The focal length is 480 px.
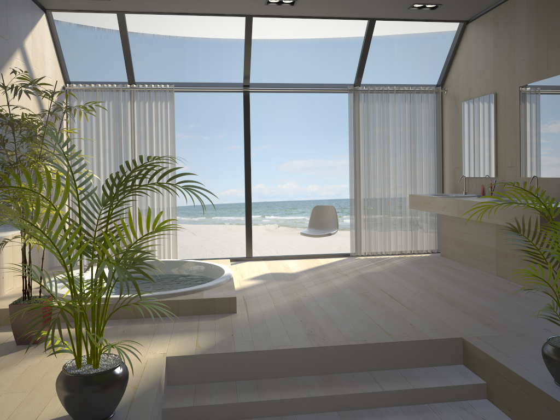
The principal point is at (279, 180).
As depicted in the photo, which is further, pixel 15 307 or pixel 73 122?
pixel 73 122

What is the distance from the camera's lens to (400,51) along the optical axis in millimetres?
15832

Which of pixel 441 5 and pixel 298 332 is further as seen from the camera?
pixel 441 5

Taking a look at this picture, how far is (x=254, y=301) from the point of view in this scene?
13.1 feet

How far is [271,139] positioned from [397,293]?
12312mm

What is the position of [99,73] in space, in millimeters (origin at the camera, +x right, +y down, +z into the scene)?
(-5427, -3235, 14581)

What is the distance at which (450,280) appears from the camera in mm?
4639

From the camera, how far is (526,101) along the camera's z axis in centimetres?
451

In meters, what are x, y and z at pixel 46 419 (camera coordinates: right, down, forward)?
(-1.02, 1.04, 2.11)

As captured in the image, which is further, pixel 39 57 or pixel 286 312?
pixel 39 57

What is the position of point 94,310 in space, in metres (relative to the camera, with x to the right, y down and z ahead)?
(-0.78, 0.54, 2.03)

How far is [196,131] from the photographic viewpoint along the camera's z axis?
15824mm

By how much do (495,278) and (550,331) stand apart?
1581 millimetres

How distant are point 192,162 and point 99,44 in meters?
4.53

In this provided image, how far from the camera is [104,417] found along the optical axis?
2070mm

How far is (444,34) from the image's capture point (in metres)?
15.6

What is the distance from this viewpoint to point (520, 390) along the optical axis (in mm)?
2482

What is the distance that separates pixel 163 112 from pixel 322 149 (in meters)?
10.9

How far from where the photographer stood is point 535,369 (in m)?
2.56

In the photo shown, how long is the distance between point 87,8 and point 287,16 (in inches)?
80.9

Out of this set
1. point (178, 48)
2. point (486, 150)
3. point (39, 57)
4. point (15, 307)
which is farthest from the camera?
point (178, 48)

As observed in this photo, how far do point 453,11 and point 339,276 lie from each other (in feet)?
10.0

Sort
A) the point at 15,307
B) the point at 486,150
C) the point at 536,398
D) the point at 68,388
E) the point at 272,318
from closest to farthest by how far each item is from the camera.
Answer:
1. the point at 68,388
2. the point at 536,398
3. the point at 15,307
4. the point at 272,318
5. the point at 486,150
